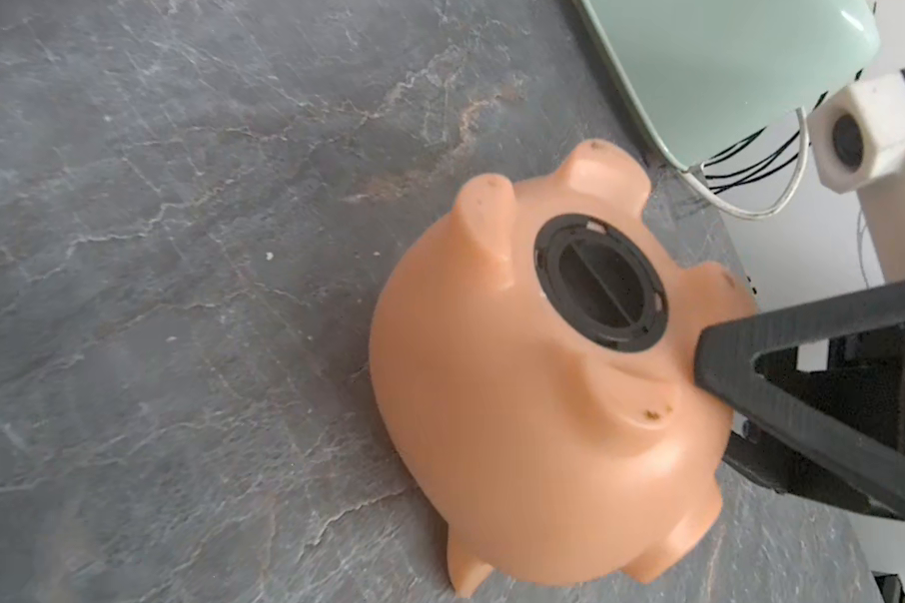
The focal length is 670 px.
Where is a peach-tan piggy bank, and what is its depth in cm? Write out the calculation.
Position in the image: (541, 317)
Endpoints: (489, 173), (658, 575)
Span in the image = √((658 - 489)² + (575 - 173)²) = 436 px
Actual span ≈ 11.5 cm
Depth = focal length · actual span / span in the image = 670 · 11.5 / 436 = 17.7 cm
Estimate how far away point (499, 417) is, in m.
0.17
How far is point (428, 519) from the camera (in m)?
0.23
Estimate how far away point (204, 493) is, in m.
0.18
